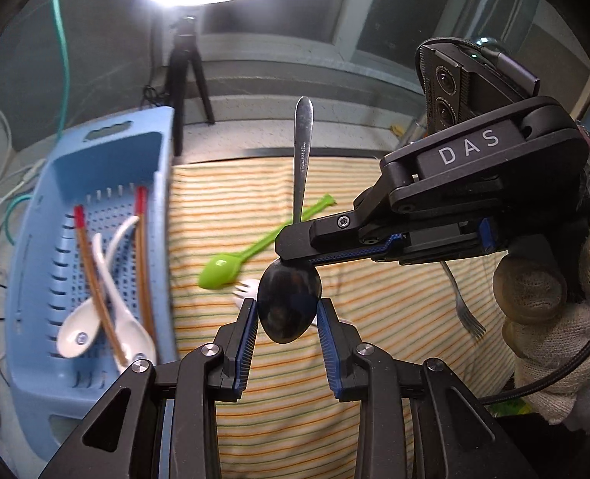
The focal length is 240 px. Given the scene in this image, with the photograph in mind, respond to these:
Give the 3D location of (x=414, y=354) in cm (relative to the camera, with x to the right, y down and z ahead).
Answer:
(11.9, 11.2, 19.3)

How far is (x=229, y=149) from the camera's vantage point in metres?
0.34

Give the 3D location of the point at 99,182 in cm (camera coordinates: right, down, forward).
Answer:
(-25.1, -7.6, 22.2)

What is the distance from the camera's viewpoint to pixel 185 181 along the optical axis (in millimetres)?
239

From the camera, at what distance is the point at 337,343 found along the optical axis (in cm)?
8.4

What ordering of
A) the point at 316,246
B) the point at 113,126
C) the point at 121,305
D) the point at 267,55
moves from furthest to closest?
the point at 267,55, the point at 113,126, the point at 121,305, the point at 316,246

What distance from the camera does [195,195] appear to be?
0.23m

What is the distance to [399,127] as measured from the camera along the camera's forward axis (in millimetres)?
495

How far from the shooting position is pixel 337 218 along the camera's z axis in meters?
0.10

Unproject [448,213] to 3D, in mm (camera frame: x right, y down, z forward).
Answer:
(58, -10, 76)

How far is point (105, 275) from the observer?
0.17 m

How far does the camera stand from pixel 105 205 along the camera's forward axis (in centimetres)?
22.9

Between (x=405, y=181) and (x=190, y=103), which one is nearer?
(x=405, y=181)

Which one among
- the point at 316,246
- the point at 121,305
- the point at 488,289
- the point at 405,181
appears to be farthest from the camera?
the point at 488,289

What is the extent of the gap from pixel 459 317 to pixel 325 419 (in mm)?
196

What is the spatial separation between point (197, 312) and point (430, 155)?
7.33 inches

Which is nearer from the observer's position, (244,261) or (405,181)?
(405,181)

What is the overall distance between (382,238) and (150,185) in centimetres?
27.8

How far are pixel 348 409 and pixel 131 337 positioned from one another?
196mm

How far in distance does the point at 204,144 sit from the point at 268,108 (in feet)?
0.46

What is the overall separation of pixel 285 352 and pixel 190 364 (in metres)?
0.12

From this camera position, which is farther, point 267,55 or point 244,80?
point 267,55

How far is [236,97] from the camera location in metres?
0.35
